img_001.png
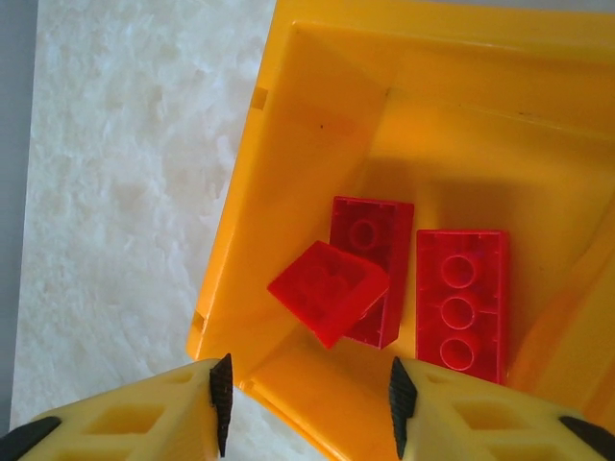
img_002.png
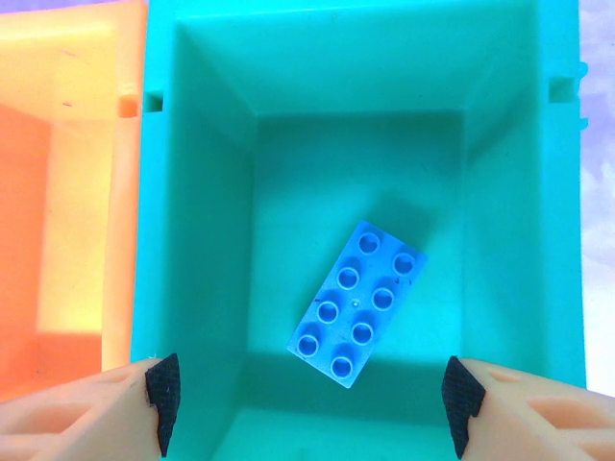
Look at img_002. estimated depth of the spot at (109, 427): 64 millimeters.
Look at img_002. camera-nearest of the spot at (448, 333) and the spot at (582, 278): The spot at (582, 278).
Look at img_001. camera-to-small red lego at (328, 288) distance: 156 millimeters.
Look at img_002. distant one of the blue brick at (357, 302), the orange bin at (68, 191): The orange bin.
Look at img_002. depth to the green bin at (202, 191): 134 millimeters.
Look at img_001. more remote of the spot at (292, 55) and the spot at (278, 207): The spot at (278, 207).
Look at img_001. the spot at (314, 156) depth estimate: 156 millimeters.
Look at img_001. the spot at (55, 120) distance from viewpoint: 395 millimeters.
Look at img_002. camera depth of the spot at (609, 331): 159 millimeters.
